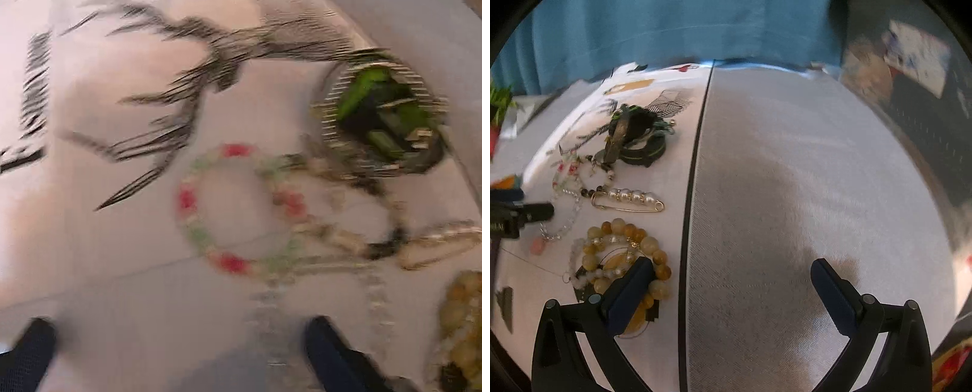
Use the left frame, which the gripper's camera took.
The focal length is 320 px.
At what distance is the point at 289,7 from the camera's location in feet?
0.747

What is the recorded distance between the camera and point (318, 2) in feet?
0.801

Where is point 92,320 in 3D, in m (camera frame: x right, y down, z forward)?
(-0.054, 0.046, 0.102)

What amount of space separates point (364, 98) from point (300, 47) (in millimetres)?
80

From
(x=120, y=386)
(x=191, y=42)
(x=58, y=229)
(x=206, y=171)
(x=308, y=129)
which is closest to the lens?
(x=120, y=386)

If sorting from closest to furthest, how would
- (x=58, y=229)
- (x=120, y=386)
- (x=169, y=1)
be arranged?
(x=120, y=386), (x=58, y=229), (x=169, y=1)

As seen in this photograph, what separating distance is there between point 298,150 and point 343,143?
0.025m

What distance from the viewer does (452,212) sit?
157mm

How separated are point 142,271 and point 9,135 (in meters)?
0.104

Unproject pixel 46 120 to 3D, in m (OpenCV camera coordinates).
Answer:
(-0.097, -0.042, 0.141)

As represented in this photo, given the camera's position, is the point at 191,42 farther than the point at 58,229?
Yes

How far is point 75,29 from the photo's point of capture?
0.597 ft

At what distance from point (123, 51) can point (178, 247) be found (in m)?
0.128

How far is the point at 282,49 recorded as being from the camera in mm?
194

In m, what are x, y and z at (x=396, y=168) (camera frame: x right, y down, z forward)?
(0.078, -0.015, 0.147)

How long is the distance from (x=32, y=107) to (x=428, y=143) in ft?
0.668

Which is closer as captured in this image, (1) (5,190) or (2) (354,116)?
(1) (5,190)

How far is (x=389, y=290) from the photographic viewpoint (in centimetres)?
12.9

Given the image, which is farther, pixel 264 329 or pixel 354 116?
pixel 354 116

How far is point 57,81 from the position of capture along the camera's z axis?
6.11 inches

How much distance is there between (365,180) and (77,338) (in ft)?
0.479

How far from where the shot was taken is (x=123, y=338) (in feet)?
0.334

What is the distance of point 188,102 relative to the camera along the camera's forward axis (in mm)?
158
